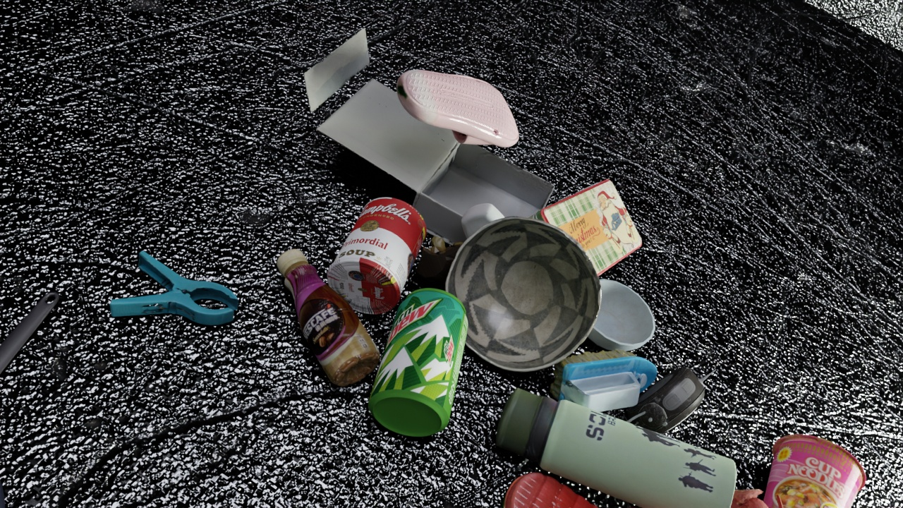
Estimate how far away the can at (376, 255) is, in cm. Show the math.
Opposite edges: (411, 205), (353, 308)
Physical size ≈ 14.1 cm
Size in the image = √((411 - 353)² + (308 - 205)²) = 118 px
Focal length ≈ 650 px
Depth = focal length × physical size / size in the image = 650 × 14.1 / 118 = 77.7 cm
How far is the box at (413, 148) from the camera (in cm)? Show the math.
Opposite edges: (342, 44), (531, 217)
Physical size ≈ 35.9 cm
Size in the image = √((531 - 342)² + (217 - 44)²) = 256 px
Depth = focal length × physical size / size in the image = 650 × 35.9 / 256 = 91.2 cm
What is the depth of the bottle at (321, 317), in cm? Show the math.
Opposite edges: (285, 251), (362, 379)
Physical size ≈ 16.4 cm
Size in the image = √((362 - 285)² + (379 - 251)²) = 149 px
Depth = focal length × physical size / size in the image = 650 × 16.4 / 149 = 71.5 cm
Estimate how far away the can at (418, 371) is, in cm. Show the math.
Opposite edges: (441, 290), (401, 434)
Physical size ≈ 16.1 cm
Size in the image = √((441 - 401)² + (434 - 290)²) = 149 px
Depth = focal length × physical size / size in the image = 650 × 16.1 / 149 = 70.2 cm
